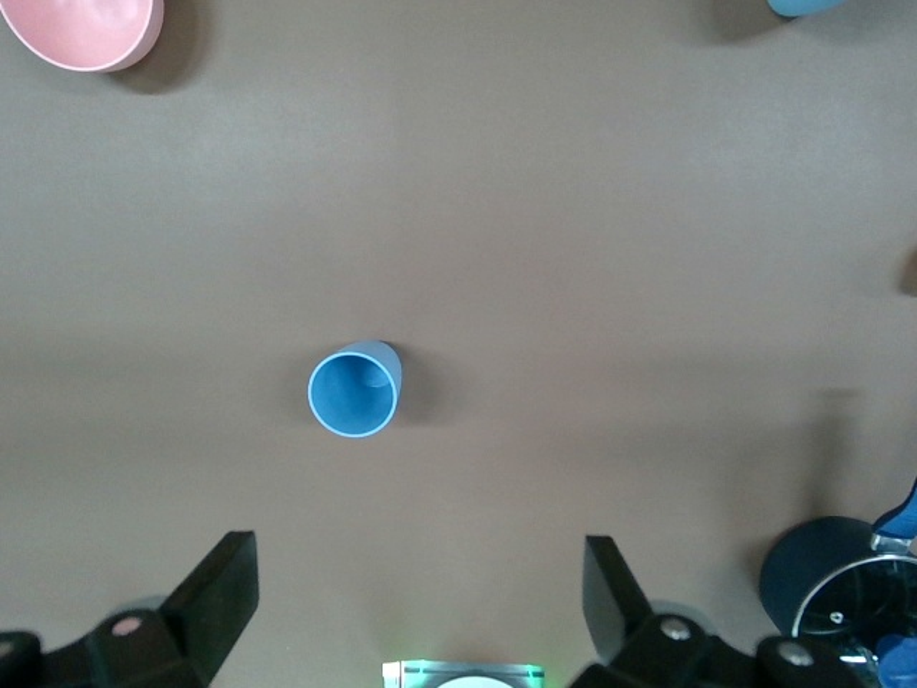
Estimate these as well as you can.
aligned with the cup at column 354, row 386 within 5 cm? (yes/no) no
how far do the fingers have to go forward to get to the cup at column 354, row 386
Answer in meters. 0.406 m
